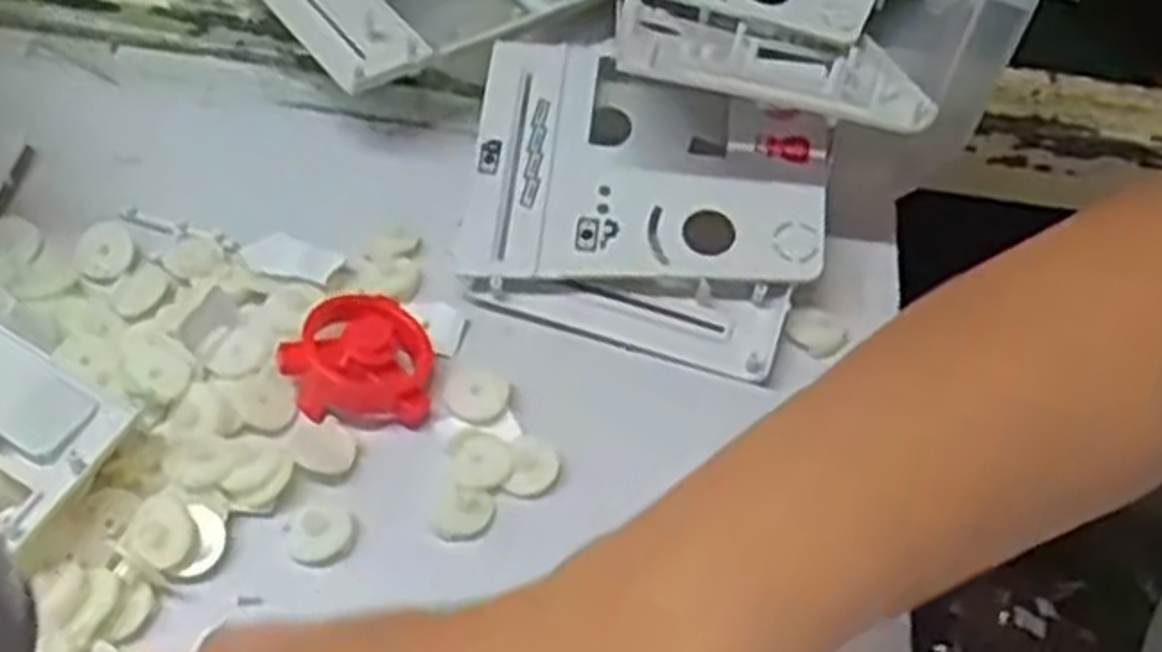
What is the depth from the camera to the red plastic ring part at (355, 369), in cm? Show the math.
Opposite edges: (275, 358), (435, 358)
True size across the line of sight ≈ 5.8 cm
Size in the image = 435 - 275 = 160 px
Focal length ≈ 1180 px
Depth = focal length · true size / size in the image = 1180 · 5.8 / 160 = 42.8 cm
